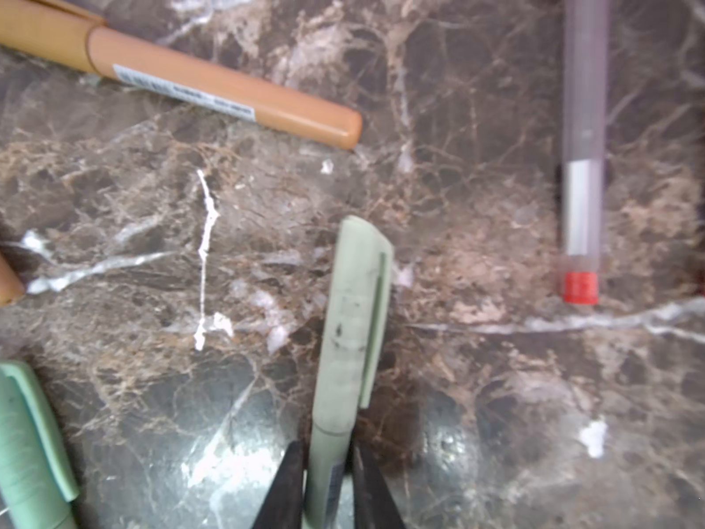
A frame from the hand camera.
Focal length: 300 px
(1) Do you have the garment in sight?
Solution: No.
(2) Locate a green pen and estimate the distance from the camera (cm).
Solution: (330, 430), 8.6 cm
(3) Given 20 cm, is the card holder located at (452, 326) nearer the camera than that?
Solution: Not in frame.
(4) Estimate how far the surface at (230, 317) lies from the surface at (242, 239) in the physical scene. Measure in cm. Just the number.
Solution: 2.5
